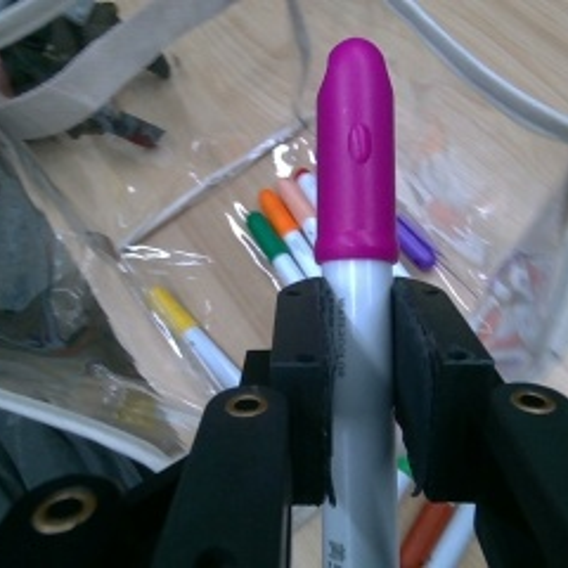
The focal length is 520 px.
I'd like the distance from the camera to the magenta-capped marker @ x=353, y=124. around 11.7 cm
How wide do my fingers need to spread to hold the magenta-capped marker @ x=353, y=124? around 1.8 cm
